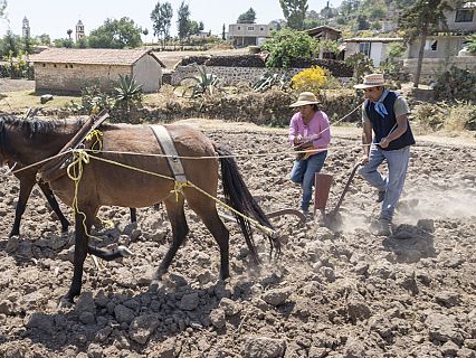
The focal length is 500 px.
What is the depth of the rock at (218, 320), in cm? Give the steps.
Endpoints: (217, 308), (217, 329)
Actual size ≈ 14.7 cm
Apparent size = 329 - 308 = 21 px
Distance = focal length · actual size / apparent size = 500 · 14.7 / 21 = 350.0 cm
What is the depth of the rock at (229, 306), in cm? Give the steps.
Endpoints: (219, 303), (239, 312)
Actual size ≈ 16.2 cm
Apparent size = √((239 - 219)² + (312 - 303)²) = 22 px
Distance = focal length · actual size / apparent size = 500 · 16.2 / 22 = 368.2 cm
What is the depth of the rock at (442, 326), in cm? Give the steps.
Endpoints: (428, 333), (461, 333)
Actual size ≈ 22.9 cm
Apparent size = 461 - 428 = 33 px
Distance = focal length · actual size / apparent size = 500 · 22.9 / 33 = 347.0 cm
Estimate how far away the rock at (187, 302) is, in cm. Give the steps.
Endpoints: (179, 301), (199, 301)
Actual size ≈ 15.3 cm
Apparent size = 199 - 179 = 20 px
Distance = focal length · actual size / apparent size = 500 · 15.3 / 20 = 382.5 cm
